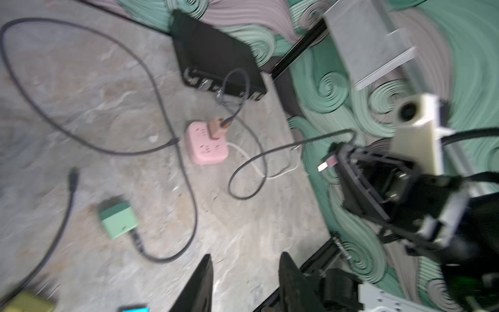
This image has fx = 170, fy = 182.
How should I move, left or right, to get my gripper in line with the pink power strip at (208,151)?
Going by the photo, left.
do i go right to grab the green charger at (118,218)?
no
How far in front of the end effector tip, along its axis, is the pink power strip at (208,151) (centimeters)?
Approximately 32.1 centimeters.
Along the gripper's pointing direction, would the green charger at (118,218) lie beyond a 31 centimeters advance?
no
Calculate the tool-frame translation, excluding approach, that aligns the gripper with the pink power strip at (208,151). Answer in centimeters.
It's 8.9 centimeters left and 8.5 centimeters down in the gripper's frame.
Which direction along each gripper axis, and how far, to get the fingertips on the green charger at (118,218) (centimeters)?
The fingertips will meet the green charger at (118,218) after a gripper-frame move of 20.1 centimeters left, 11.4 centimeters down and 14.5 centimeters forward.
